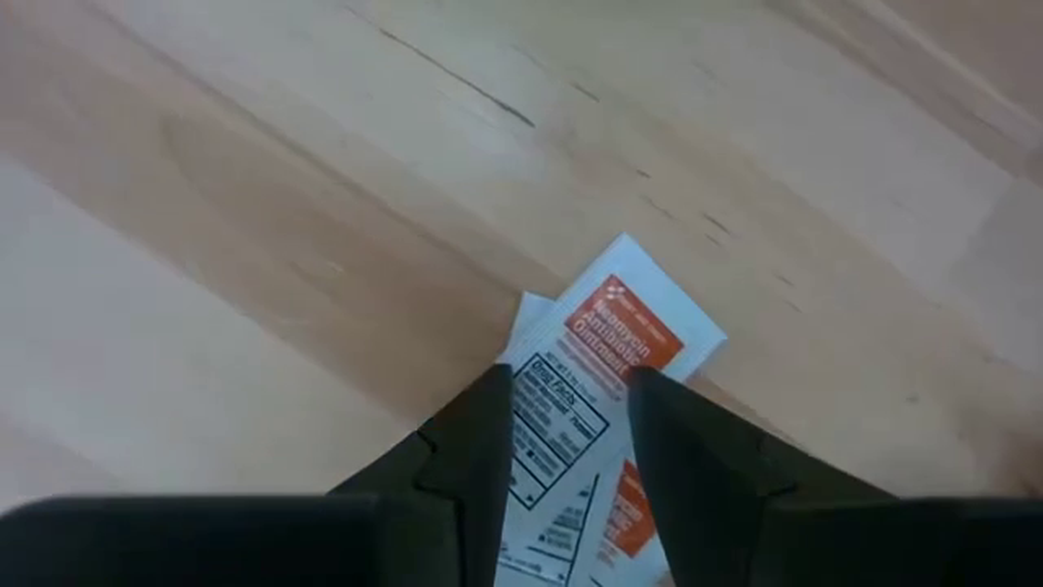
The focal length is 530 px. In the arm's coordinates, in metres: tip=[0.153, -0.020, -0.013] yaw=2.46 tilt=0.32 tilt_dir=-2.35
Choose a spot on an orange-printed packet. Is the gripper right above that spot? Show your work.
Orange-printed packet: at (624, 323)
Going straight down, the gripper lands at: (569, 374)
Offset right in the image ≈ 0.013 m
Offset up in the image ≈ 0.011 m
Image right, in the arm's axes = (cos(yaw), sin(yaw)) = (cos(2.46), sin(2.46)) = (-0.777, 0.630)
Image up, in the arm's axes = (-sin(yaw), cos(yaw)) = (-0.630, -0.777)
Move = offset right × image right + offset up × image up = 0.013 × (-0.777, 0.630) + 0.011 × (-0.630, -0.777) = (-0.017, 0.000) m
Target = tip + move = (0.153, -0.020) + (-0.017, 0.000) = (0.136, -0.020) m
Length of the move = √((-0.017)² + 0.000²) = 0.017 m
Lined up (within 0.02 m)? 0.017 < 0.02, so yes
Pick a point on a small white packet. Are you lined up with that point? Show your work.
Small white packet: at (621, 560)
Going straight down, the gripper lands at: (569, 374)
Offset right in the image ≈ 0.012 m
Offset up in the image ≈ -0.042 m
Image right, in the arm's axes = (cos(yaw), sin(yaw)) = (cos(2.46), sin(2.46)) = (-0.777, 0.630)
Image up, in the arm's axes = (-sin(yaw), cos(yaw)) = (-0.630, -0.777)
Move = offset right × image right + offset up × image up = 0.012 × (-0.777, 0.630) + (-0.042) × (-0.630, -0.777) = (0.017, 0.040) m
Target = tip + move = (0.153, -0.020) + (0.017, 0.040) = (0.170, 0.020) m
Length of the move = √(0.017² + 0.040²) = 0.043 m
Lined up (within 0.02 m)? 0.043 ≥ 0.02, so no
